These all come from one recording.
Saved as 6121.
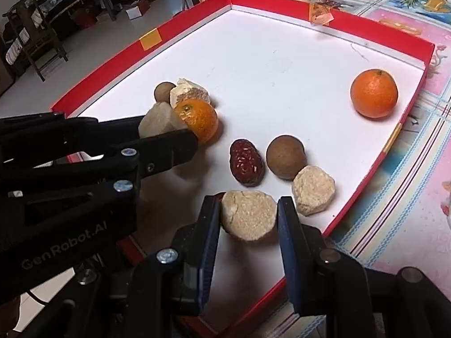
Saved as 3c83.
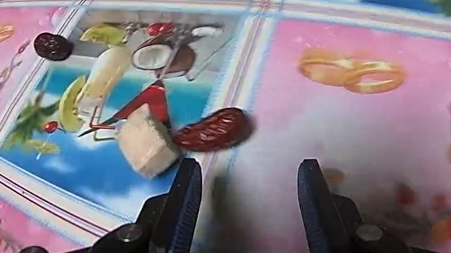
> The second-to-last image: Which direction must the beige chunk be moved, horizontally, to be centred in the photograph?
left
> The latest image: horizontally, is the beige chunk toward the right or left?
left
